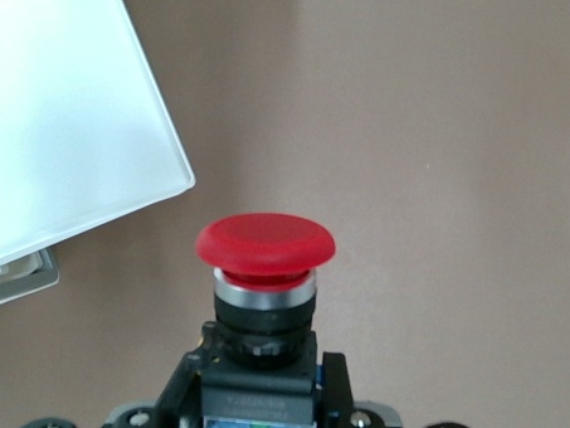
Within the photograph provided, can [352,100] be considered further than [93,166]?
Yes

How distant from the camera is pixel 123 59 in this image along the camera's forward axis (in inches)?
11.63

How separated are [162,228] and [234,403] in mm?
313

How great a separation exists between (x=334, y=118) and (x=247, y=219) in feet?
0.995

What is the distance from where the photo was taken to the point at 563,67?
1.437ft

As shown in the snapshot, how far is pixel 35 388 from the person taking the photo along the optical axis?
431mm

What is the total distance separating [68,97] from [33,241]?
0.088m

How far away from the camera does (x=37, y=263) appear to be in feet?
1.296

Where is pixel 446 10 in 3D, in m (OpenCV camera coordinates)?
(0.147, -0.186, 0.436)

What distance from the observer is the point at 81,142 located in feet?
0.961

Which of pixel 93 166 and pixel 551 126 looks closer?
pixel 93 166

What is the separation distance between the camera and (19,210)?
290 mm

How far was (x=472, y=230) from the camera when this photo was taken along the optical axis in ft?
1.434

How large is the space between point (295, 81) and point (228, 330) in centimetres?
33.4

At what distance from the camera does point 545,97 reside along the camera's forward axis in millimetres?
438

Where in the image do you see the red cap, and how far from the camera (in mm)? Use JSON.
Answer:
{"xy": [266, 246], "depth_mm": 130}

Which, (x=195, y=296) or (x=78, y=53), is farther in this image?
(x=195, y=296)

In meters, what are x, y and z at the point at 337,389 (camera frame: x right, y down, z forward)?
(0.015, 0.048, 0.134)
